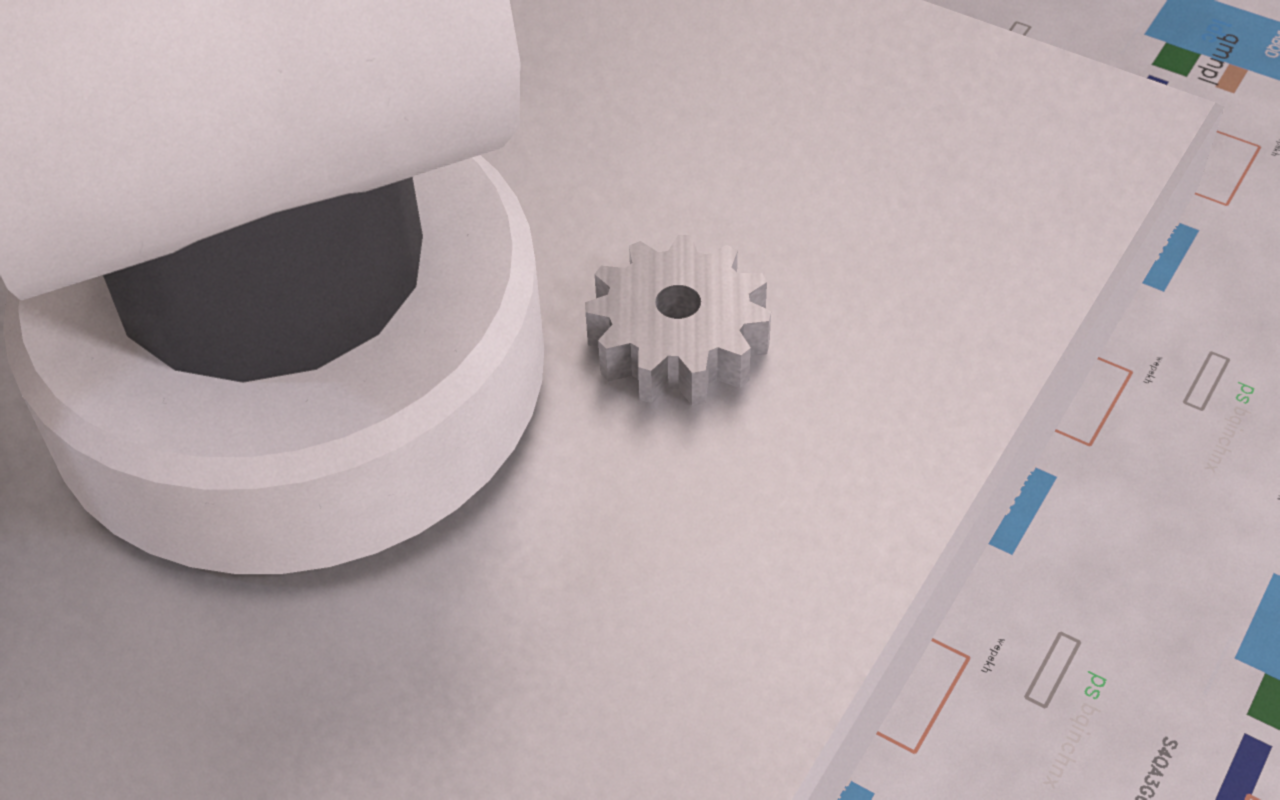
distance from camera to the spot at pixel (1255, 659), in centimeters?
Roughly 103.7 centimeters from the viewpoint.
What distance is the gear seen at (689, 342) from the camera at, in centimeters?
Somewhere near 34.1 centimeters.
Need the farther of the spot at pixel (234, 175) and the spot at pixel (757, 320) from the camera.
The spot at pixel (757, 320) is the more distant one.
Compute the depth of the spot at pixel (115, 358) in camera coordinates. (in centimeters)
About 31.0 centimeters from the camera.
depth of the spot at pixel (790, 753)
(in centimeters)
About 29.5 centimeters.
